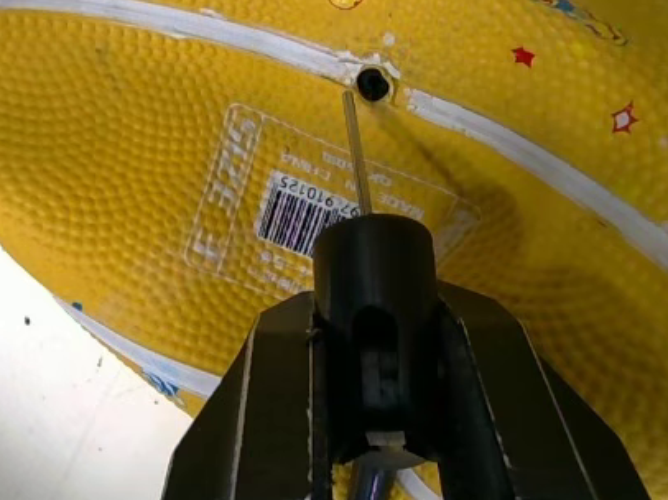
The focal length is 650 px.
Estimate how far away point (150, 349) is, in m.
0.117
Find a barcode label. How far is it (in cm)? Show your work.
Position in the image: (300, 208)
Edges: (291, 251), (318, 186)
Size in the image = √((318 − 291)² + (251 − 186)²) = 70 px
Actual size ≈ 1.3 cm
Distance from the camera = focal length × actual size ÷ size in the image = 650 × 1.3 ÷ 70 = 12.1 cm
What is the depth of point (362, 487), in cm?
9.6
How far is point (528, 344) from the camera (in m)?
0.079
